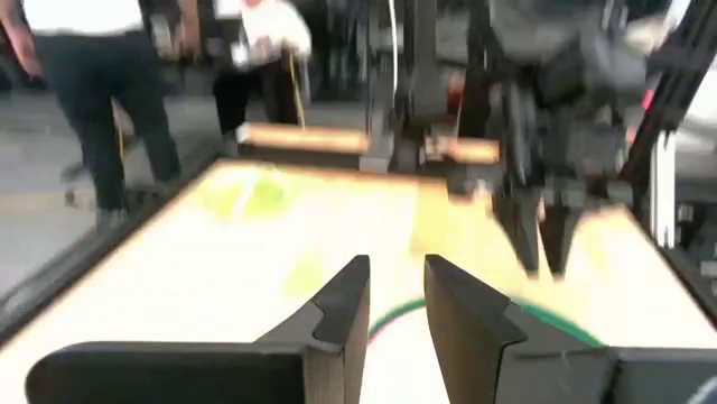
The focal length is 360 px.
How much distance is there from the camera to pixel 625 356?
0.035 metres

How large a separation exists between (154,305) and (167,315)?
0.088 ft

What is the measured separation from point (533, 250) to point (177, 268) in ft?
1.390

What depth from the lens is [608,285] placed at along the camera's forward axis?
43.5cm

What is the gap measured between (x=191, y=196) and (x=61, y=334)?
0.280m

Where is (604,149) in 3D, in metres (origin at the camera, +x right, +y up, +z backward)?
(0.206, 0.047, -0.305)

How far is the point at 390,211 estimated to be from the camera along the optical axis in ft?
1.881

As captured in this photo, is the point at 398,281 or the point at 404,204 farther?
the point at 404,204

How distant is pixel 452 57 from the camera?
559 mm

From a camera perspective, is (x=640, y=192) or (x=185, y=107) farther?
(x=185, y=107)

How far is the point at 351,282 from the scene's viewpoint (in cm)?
8.4

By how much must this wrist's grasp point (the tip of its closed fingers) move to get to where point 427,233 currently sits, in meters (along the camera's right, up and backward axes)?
(0.085, -0.022, -0.415)

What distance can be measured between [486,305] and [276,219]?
51.1cm

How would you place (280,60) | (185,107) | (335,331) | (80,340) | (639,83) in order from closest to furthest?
(335,331) → (639,83) → (80,340) → (280,60) → (185,107)

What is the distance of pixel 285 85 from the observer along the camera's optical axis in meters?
2.277

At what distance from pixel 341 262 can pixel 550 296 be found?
0.256m

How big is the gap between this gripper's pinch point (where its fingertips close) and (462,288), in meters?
0.031

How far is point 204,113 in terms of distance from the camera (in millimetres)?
3400

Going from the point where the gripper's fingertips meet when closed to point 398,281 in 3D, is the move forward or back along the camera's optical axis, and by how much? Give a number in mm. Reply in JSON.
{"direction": "forward", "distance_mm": 337}

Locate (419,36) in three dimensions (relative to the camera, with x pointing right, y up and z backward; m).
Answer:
(0.086, 0.250, -0.535)

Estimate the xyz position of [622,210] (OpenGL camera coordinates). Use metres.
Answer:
(0.412, -0.008, -0.568)

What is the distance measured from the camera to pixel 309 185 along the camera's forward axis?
0.643 metres

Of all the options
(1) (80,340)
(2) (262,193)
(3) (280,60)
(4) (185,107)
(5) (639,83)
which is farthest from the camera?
(4) (185,107)

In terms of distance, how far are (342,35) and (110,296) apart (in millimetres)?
3047

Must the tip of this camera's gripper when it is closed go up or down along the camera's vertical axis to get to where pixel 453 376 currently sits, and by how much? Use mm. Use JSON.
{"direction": "down", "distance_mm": 19}

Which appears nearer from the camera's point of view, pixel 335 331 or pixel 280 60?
pixel 335 331

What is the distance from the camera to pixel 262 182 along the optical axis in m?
0.653
